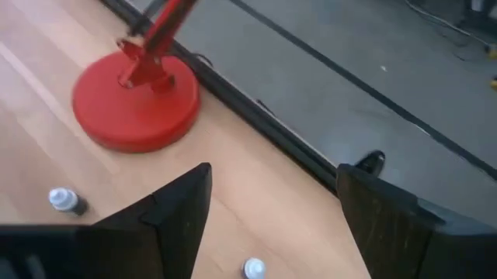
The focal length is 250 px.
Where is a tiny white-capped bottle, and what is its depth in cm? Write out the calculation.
Position in the image: (67, 202)
Endpoints: (48, 196), (87, 205)
Size in the image = √((87 − 48)² + (205 − 196)²) = 40 px
True size ≈ 3.9 cm
Depth = focal length × true size / size in the image = 250 × 3.9 / 40 = 24.4 cm
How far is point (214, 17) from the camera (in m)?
1.768
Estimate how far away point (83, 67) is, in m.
0.339
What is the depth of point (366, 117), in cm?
155.1
